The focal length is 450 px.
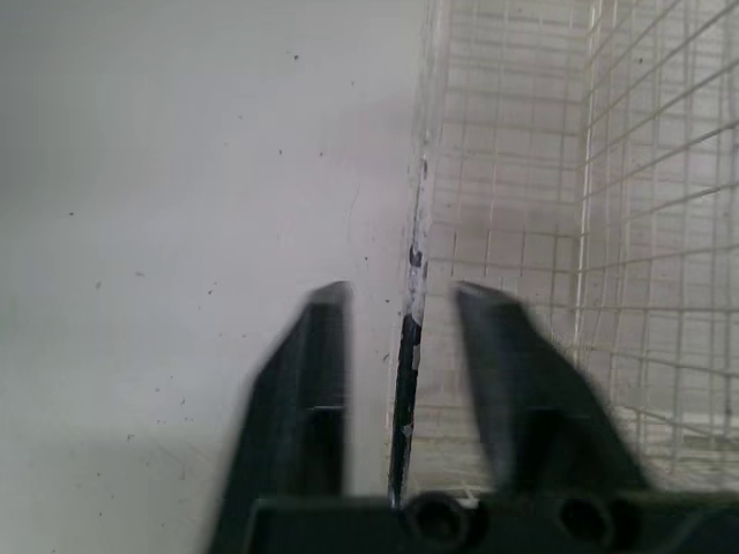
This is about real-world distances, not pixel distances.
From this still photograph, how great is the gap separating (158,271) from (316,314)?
123 mm

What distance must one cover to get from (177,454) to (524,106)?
7.85 inches

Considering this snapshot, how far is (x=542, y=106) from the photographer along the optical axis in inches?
7.49

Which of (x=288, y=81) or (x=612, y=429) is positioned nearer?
(x=612, y=429)

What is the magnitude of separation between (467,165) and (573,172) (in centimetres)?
4.5

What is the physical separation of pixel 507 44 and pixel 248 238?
0.450ft

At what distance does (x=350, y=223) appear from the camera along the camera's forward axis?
18.3 cm

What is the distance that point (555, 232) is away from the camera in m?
0.185

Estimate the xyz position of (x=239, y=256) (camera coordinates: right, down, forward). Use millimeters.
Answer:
(-52, -8, 180)

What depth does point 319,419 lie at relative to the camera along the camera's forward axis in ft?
0.217

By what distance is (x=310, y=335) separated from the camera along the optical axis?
7.7 centimetres

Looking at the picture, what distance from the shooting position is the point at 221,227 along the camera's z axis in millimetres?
181

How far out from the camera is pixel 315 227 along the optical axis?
182 mm

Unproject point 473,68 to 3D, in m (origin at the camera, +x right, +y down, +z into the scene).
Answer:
(0.044, -0.089, 0.191)

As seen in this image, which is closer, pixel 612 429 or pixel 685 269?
pixel 612 429

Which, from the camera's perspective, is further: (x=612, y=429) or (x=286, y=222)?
(x=286, y=222)

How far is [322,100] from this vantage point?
7.33 inches

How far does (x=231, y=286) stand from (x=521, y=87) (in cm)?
14.7

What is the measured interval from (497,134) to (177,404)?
0.169m

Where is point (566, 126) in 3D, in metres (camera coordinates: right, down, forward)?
(0.083, -0.064, 0.189)

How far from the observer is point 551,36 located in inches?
7.58
